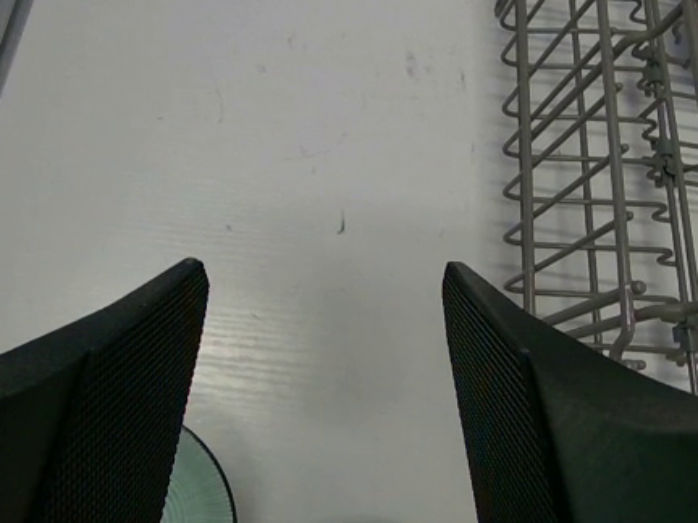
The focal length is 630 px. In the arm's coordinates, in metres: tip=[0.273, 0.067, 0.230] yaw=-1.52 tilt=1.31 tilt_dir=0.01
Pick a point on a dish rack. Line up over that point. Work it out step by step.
Dish rack: pixel (689, 188)
Where the gripper would land: (268, 392)
Offset right in the picture ≈ 0.284 m
Offset up in the picture ≈ 0.149 m
Picture right, in the arm's axes = (cos(yaw), sin(yaw)) = (cos(-1.52), sin(-1.52)) = (0.051, -0.999)
Picture up, in the arm's axes = (-sin(yaw), cos(yaw)) = (0.999, 0.051)
Move = offset right × picture right + offset up × picture up = 0.284 × (0.051, -0.999) + 0.149 × (0.999, 0.051) = (0.163, -0.276) m
Goal = tip + move = (0.273, 0.067) + (0.163, -0.276) = (0.436, -0.209) m
Length of the move = √(0.163² + (-0.276)²) = 0.321 m
Lined up to begin with (within 0.02 m)? 0.321 ≥ 0.02, so no
